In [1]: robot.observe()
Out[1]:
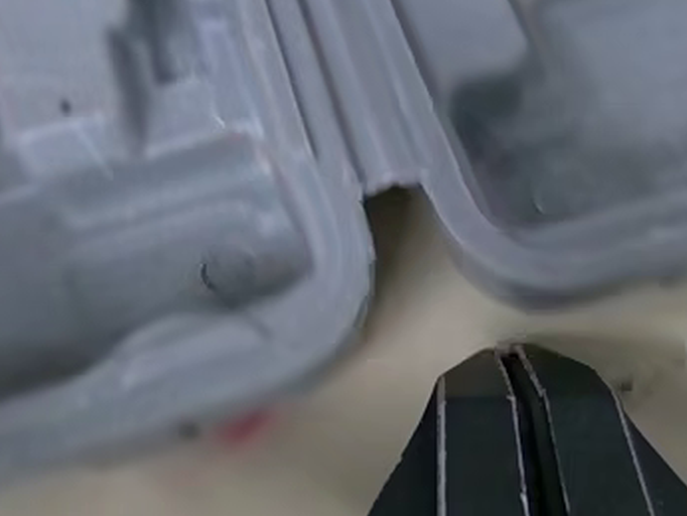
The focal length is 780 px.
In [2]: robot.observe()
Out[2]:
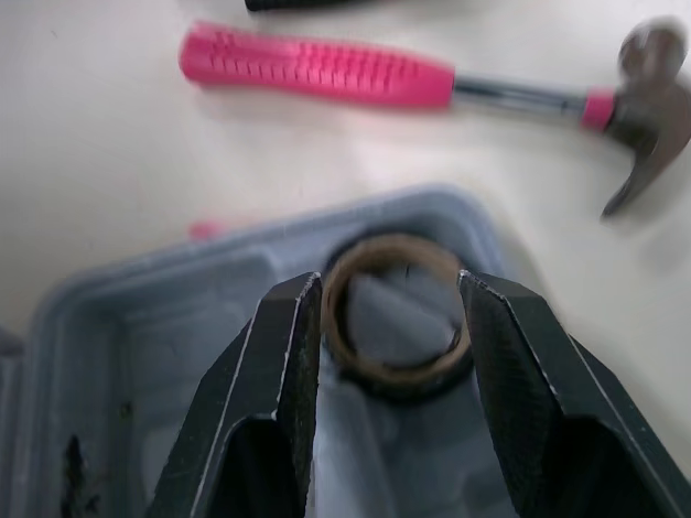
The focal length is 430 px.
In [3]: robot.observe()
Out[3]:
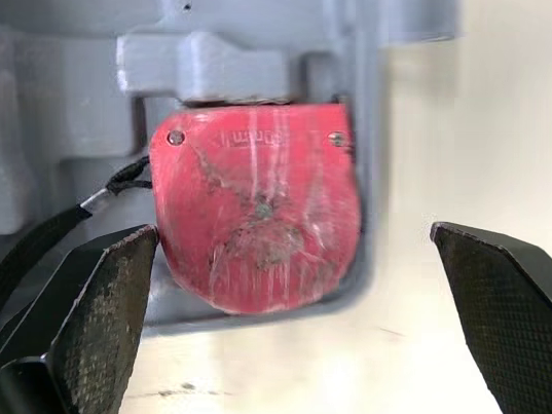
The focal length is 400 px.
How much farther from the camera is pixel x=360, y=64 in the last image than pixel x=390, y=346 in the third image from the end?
2.2 cm
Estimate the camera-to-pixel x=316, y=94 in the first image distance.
10.1 cm
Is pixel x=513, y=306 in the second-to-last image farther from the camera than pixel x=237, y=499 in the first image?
nope
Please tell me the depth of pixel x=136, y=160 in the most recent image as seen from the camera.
11.7 cm
